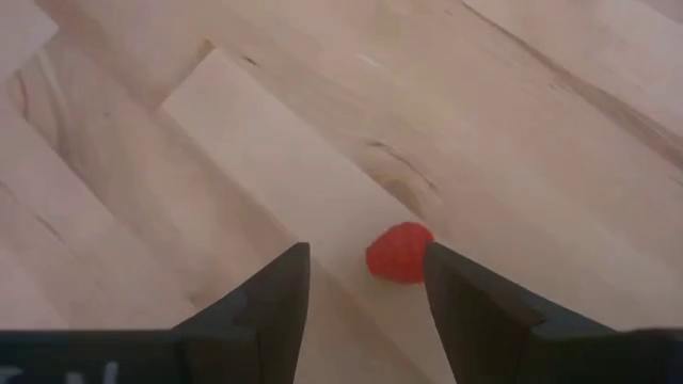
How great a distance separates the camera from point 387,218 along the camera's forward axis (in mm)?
148

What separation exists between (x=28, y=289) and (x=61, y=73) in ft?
0.36

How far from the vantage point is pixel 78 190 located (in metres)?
0.17

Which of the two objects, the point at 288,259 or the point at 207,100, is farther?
the point at 207,100

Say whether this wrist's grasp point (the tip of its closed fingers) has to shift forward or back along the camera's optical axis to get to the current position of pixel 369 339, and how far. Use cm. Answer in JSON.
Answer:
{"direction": "forward", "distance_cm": 3.1}

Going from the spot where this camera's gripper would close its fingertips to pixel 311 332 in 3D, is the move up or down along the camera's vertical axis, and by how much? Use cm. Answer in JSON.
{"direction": "down", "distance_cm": 3.9}

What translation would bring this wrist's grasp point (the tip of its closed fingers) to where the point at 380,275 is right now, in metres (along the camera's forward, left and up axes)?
(0.031, -0.006, -0.014)

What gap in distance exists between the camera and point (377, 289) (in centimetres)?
14.3

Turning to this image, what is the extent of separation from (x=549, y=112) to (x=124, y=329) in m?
0.21

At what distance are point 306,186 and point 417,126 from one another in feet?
0.18

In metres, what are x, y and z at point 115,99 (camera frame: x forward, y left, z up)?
(0.175, 0.114, 0.048)

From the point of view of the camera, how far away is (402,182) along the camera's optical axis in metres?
0.15

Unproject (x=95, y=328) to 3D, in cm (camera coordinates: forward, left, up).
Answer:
(15.3, 10.9, -6.0)

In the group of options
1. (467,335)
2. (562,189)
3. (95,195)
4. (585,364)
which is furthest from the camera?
(95,195)

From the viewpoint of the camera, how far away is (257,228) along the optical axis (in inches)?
6.06

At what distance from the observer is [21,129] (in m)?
0.18

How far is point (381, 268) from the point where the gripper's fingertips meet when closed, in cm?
3.0

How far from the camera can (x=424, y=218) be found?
0.15 meters

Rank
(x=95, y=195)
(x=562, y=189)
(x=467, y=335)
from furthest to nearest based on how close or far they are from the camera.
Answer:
(x=95, y=195), (x=562, y=189), (x=467, y=335)

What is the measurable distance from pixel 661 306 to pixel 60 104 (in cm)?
28.7

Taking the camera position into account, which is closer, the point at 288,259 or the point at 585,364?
the point at 585,364

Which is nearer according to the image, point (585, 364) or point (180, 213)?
point (585, 364)

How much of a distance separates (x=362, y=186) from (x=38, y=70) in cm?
18.5

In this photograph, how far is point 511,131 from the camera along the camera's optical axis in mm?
150

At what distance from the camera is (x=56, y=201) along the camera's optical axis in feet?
0.55

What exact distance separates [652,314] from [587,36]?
11.9cm

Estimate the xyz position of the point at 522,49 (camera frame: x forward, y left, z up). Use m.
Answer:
(0.156, -0.083, 0.066)
